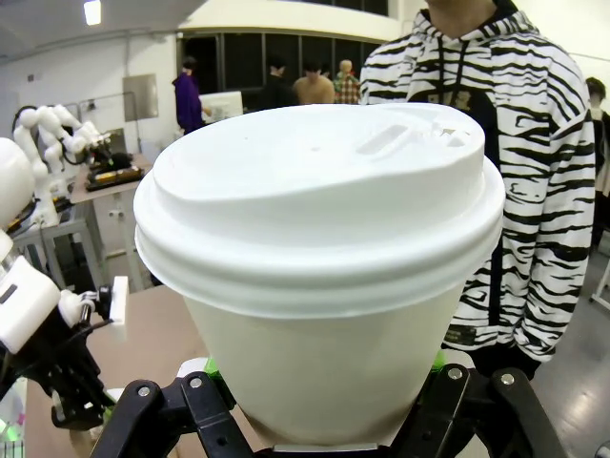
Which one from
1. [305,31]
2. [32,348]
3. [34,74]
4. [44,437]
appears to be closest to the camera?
[32,348]

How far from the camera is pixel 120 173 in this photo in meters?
2.01

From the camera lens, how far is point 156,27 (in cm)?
472.7

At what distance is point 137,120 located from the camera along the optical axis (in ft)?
17.93

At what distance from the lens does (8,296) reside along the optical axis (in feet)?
0.61

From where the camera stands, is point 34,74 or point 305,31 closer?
point 34,74

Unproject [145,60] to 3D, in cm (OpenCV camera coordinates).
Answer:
(-283.4, -314.0, 511.7)

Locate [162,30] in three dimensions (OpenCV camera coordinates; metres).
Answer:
(-2.508, -3.648, 4.947)

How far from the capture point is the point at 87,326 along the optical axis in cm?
27.5

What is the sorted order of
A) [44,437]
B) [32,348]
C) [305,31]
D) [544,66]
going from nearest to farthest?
[32,348], [544,66], [44,437], [305,31]

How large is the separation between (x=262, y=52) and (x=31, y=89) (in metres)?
4.34

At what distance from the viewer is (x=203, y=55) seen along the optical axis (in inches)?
216.79

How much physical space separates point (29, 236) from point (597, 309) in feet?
13.30

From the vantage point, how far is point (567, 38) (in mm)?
3264

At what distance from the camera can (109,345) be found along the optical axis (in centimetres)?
70.5

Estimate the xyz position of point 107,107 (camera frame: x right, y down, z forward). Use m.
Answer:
(-3.484, -2.297, 5.094)

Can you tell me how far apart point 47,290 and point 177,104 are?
424.8 centimetres

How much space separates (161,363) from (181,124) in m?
3.91

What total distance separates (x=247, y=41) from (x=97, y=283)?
5.43 meters

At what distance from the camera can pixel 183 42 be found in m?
5.26

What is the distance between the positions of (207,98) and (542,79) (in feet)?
15.53

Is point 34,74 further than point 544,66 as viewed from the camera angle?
Yes
